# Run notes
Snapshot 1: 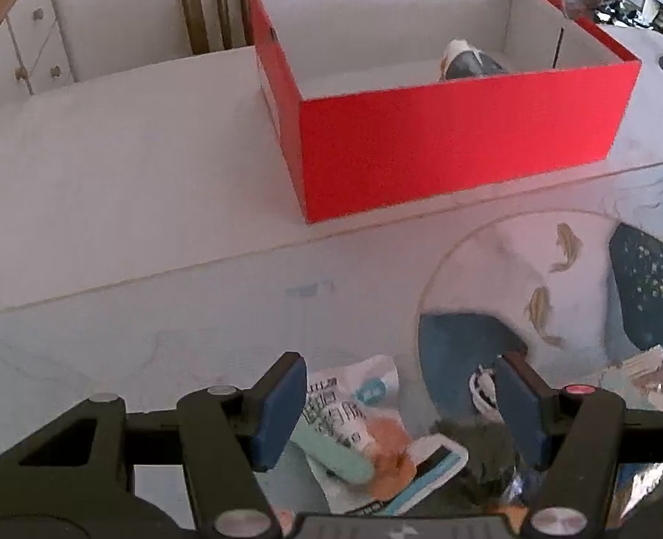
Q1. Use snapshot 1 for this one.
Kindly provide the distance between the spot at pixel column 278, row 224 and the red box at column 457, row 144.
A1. about 0.144 m

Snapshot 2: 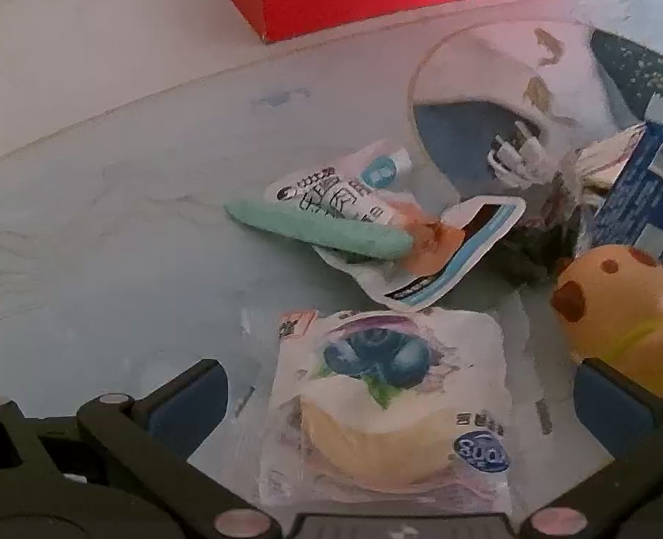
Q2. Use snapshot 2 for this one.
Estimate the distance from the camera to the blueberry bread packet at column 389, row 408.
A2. about 0.152 m

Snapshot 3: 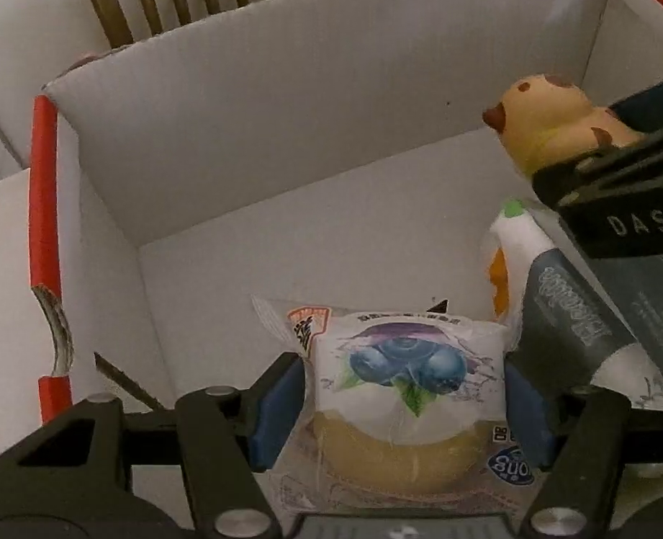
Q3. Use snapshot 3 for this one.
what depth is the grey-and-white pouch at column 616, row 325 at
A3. about 0.150 m

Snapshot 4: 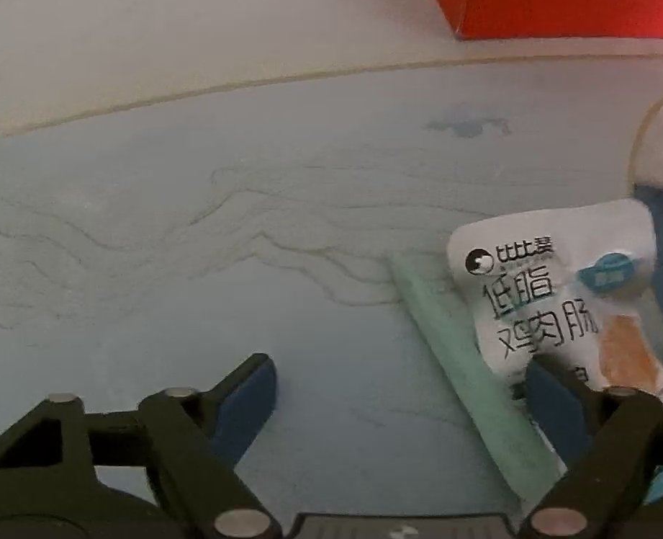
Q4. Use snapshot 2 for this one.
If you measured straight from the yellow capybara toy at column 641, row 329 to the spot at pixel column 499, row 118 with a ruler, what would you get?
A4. about 0.167 m

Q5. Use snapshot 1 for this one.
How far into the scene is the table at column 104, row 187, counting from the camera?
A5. about 0.437 m

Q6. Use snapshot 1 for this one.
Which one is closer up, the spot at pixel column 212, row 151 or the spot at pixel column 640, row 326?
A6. the spot at pixel column 640, row 326

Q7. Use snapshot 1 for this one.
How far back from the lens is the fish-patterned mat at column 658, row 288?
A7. about 0.346 m

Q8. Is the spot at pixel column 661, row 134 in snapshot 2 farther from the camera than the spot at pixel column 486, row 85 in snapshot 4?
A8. no

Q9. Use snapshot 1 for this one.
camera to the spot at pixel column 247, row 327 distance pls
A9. about 0.345 m

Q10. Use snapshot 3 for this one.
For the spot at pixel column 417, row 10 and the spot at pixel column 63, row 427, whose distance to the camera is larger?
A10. the spot at pixel column 417, row 10

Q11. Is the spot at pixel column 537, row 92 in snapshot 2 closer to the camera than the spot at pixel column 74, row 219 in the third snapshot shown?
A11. no

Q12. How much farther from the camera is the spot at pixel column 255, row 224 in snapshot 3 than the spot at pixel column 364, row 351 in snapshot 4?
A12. 0.097 m

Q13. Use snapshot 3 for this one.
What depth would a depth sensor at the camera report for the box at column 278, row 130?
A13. about 0.242 m

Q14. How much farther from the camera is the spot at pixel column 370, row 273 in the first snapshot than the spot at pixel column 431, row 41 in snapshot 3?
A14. 0.141 m

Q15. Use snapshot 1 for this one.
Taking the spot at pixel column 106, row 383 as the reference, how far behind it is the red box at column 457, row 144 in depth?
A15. about 0.050 m

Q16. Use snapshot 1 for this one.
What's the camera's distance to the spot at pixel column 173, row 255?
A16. about 0.385 m

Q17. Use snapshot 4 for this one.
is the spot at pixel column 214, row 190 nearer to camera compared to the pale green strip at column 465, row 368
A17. no

